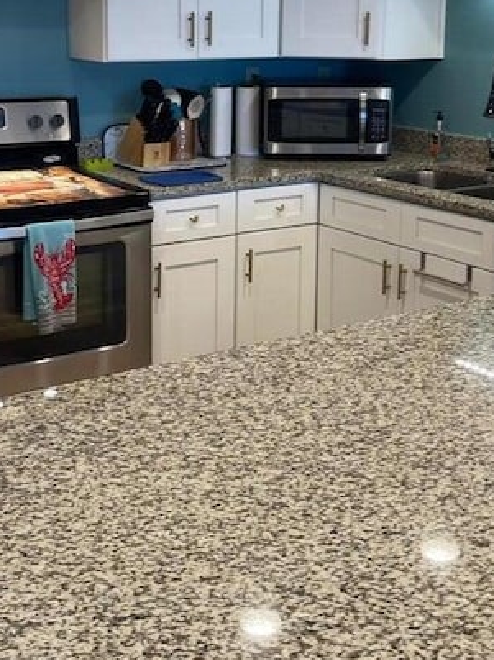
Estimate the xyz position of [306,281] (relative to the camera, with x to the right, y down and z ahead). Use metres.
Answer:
(0.23, -0.20, 3.96)

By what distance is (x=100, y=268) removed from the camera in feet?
11.2

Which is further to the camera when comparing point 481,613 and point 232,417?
point 232,417

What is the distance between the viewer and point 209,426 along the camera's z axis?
1528mm

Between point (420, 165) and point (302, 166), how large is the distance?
0.49m

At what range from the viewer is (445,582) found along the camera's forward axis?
1.13 metres

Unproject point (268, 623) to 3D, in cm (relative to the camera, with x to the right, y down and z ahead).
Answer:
(2, 29, 106)

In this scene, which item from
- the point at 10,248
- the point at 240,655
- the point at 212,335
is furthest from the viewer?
the point at 212,335

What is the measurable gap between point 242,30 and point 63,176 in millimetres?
917

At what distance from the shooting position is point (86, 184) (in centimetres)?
357

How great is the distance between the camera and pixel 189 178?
12.1 ft

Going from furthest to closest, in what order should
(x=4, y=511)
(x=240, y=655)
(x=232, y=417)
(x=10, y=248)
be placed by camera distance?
1. (x=10, y=248)
2. (x=232, y=417)
3. (x=4, y=511)
4. (x=240, y=655)

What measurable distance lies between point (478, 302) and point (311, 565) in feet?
3.69

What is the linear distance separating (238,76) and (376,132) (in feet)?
2.24

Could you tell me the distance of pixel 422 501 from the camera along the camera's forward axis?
1.30 meters

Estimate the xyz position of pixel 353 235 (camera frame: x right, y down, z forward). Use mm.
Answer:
(406, -360, 3770)

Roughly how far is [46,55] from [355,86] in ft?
4.09

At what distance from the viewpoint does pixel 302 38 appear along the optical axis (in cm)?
393

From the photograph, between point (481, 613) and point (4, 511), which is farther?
point (4, 511)

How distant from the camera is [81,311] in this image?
3.40 meters

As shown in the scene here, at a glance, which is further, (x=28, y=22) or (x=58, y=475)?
(x=28, y=22)

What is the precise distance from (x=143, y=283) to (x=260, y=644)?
2544mm

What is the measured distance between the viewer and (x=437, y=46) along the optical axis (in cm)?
403
